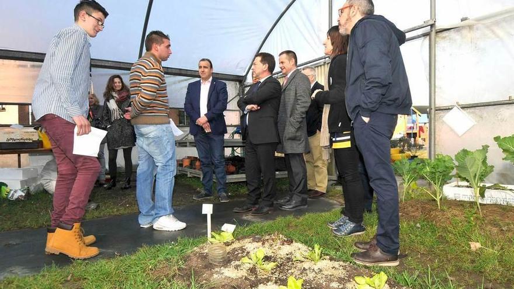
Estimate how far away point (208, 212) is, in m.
2.412
